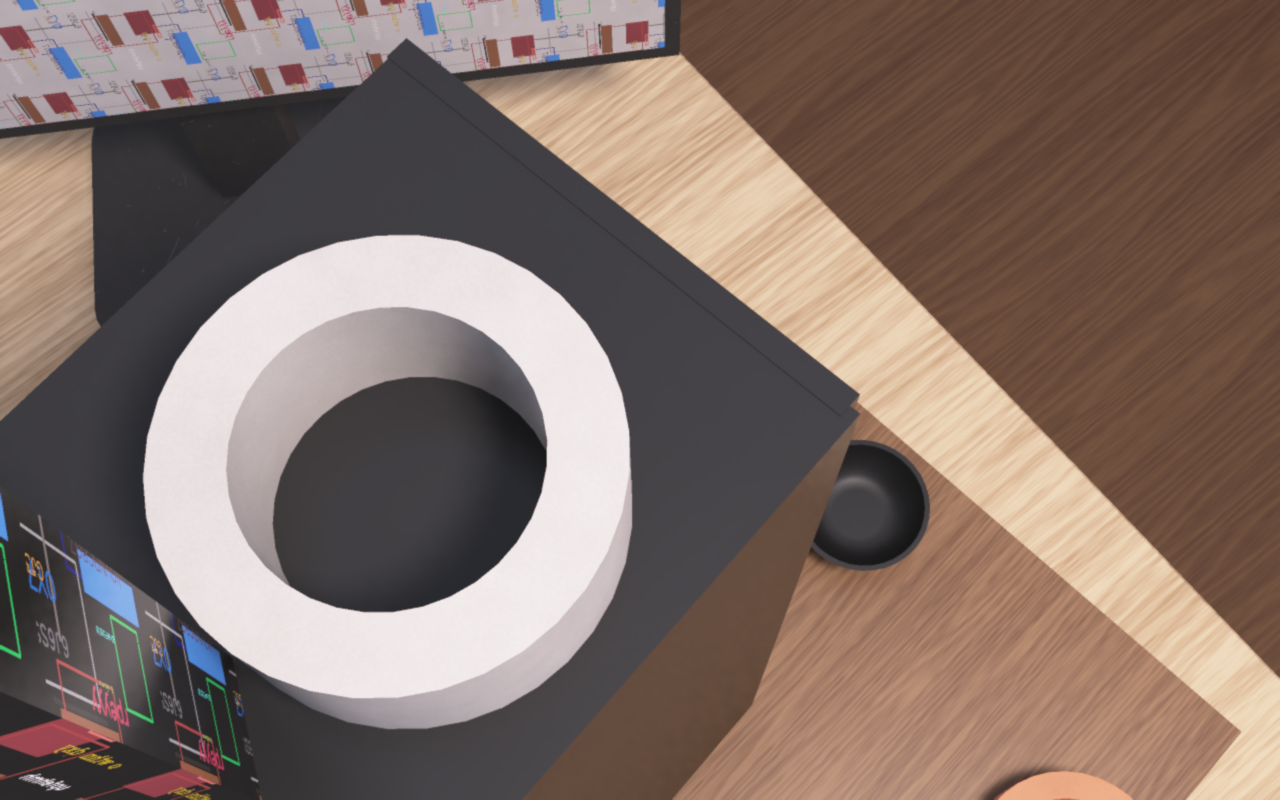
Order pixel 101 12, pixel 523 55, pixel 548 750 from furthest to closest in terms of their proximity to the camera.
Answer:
pixel 523 55 → pixel 101 12 → pixel 548 750

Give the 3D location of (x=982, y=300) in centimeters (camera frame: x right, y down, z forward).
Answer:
(43.1, -12.5, 196.9)

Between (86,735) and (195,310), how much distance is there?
0.18 metres

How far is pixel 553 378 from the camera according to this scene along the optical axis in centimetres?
37.6

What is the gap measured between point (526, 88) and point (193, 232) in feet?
0.77

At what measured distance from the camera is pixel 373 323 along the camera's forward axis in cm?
39.1

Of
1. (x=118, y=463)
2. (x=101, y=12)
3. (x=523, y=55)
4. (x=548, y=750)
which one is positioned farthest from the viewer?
(x=523, y=55)

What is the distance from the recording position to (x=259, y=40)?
2.701 ft

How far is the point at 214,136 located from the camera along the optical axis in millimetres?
924

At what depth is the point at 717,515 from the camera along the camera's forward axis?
1.357 feet

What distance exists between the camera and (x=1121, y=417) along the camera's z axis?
1.91 meters

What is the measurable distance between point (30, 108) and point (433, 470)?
54.5 cm

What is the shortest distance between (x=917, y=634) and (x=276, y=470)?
566mm

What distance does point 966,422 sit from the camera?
948 millimetres

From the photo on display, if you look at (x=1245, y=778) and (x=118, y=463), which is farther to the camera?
(x=1245, y=778)

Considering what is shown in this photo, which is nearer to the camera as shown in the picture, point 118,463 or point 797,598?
point 118,463

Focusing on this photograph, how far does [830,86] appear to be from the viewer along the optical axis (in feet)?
6.81

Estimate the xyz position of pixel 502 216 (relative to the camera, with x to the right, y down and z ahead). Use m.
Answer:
(-0.039, -0.052, 0.444)

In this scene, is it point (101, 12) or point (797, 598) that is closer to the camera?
point (101, 12)

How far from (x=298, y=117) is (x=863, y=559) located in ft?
1.50

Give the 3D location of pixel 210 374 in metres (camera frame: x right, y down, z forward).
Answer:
(-0.104, -0.006, 0.377)

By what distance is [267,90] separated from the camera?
86.8 cm

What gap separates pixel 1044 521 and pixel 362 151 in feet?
1.94
